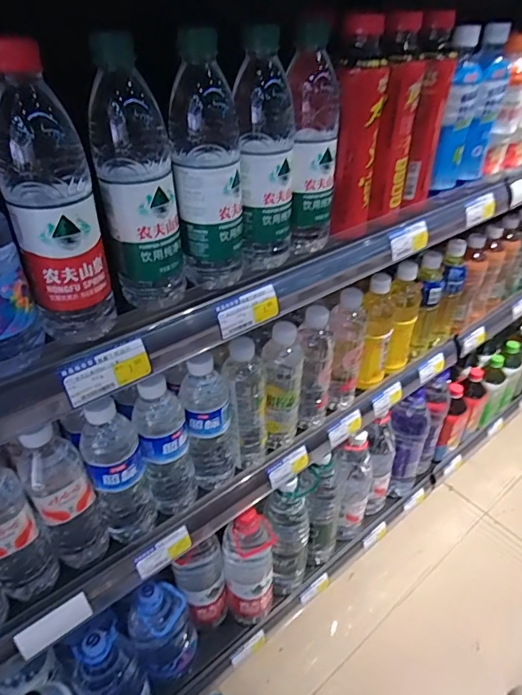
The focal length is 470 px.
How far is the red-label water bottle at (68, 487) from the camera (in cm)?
53.6
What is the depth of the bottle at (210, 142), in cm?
44.0
